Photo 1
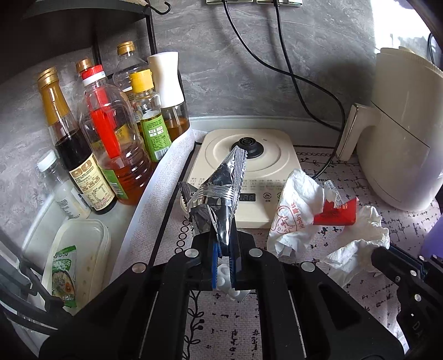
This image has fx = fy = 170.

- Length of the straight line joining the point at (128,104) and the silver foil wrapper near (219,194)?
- 18.7 centimeters
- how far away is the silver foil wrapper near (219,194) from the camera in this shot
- 10.3 centimeters
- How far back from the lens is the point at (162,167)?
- 26.3 centimeters
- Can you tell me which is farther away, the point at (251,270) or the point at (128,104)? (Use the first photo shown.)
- the point at (128,104)
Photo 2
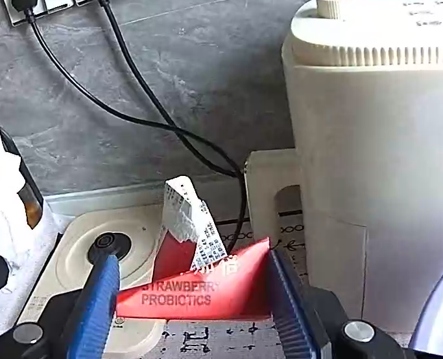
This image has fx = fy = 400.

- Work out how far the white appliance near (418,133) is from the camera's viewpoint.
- 20.2 centimeters
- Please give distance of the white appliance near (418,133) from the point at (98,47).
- 35.4 centimeters
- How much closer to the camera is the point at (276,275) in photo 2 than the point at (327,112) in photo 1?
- 19.0 centimeters
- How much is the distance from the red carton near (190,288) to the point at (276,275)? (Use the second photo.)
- 2.5 centimeters
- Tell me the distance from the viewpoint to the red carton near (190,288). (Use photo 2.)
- 11.6 centimeters
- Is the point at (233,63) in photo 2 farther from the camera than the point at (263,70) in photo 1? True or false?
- true
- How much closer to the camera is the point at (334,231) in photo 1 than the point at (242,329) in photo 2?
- 18.3 centimeters
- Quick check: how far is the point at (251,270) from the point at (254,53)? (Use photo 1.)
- 33.4 centimeters
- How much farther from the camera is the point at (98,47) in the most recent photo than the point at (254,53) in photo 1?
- 16.6 centimeters
